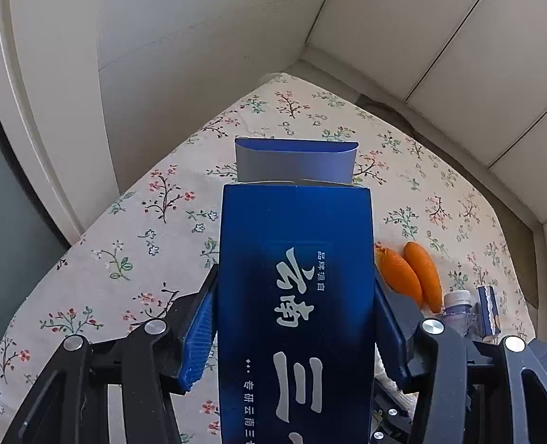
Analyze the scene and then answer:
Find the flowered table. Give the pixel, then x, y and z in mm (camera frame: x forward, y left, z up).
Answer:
[144,231], at (244, 115, -9)

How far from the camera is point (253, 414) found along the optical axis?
8.9 centimetres

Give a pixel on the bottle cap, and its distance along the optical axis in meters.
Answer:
(458, 299), 0.260 meters

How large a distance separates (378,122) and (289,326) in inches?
15.33

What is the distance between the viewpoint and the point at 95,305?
0.200 m

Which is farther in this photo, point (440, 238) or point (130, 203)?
point (440, 238)

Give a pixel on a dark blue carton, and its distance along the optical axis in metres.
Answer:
(296, 316), 0.097 metres

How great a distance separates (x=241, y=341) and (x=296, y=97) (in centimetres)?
37.7

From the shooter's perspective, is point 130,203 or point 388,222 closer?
point 130,203

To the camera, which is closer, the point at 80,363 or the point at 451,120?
the point at 80,363

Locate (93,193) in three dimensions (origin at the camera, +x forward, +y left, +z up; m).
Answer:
(0.233, 0.167, 0.022)

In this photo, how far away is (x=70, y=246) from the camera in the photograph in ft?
0.761

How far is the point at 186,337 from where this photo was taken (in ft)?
0.261

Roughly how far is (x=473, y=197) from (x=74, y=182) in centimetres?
53.9

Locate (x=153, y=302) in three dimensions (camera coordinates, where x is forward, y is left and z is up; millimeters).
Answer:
(219, 98, -67)

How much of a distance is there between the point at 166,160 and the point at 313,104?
0.228 m

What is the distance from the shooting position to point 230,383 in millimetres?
93

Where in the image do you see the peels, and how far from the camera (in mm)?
[410,273], 276 mm

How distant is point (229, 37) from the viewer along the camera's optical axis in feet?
1.562

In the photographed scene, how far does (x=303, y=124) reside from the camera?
1.210 feet

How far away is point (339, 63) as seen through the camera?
2.923 feet
